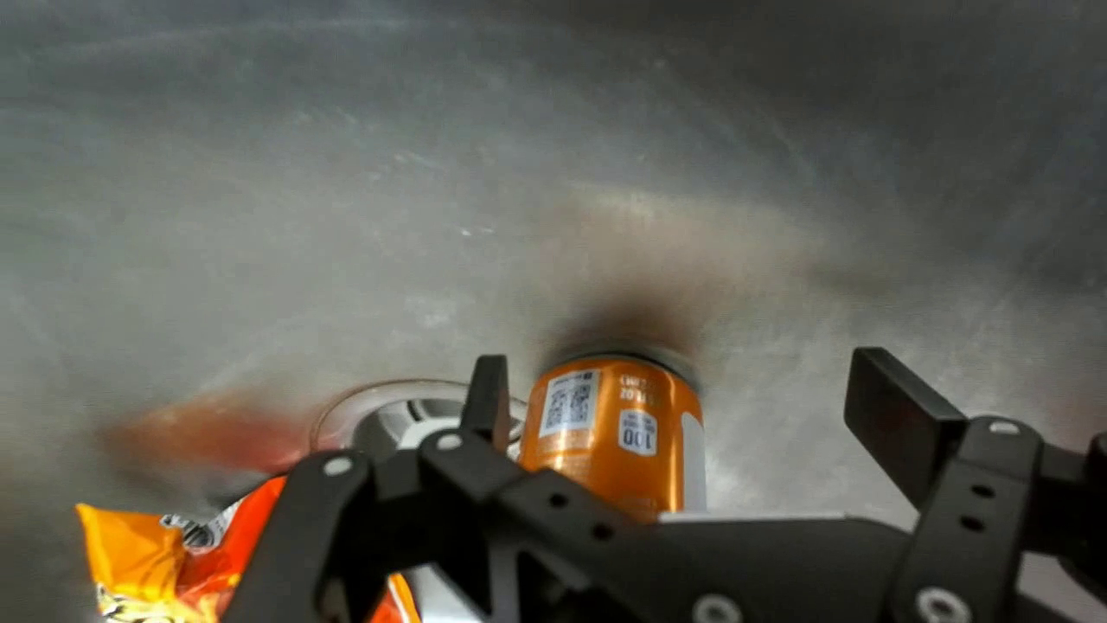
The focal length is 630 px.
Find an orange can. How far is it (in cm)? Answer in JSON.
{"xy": [618, 433], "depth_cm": 17.2}
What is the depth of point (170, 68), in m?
0.138
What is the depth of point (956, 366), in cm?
17.7
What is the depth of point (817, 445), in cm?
21.3
